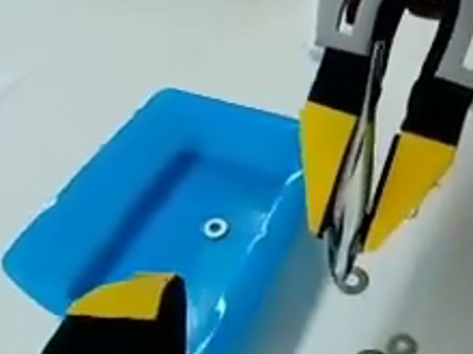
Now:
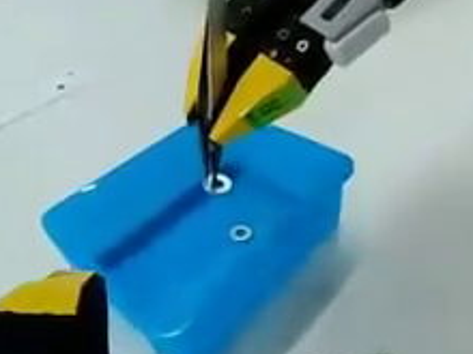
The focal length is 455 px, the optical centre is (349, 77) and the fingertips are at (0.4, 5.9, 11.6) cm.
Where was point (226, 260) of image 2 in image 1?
[211, 262]
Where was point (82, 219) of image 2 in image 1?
[47, 244]
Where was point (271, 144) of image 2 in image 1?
[221, 120]
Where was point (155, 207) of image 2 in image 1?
[119, 211]
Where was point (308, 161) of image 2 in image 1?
[264, 134]
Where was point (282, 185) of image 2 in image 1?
[246, 166]
